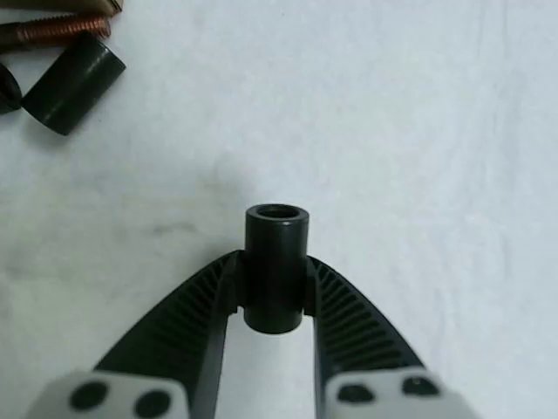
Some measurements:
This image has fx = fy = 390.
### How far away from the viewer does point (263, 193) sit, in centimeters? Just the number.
15.2

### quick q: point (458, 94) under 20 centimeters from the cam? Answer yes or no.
Yes.

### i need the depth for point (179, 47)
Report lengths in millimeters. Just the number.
153

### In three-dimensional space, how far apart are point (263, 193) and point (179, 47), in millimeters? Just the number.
65

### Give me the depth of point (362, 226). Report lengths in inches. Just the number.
6.0

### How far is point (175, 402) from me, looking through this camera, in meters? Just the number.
0.071

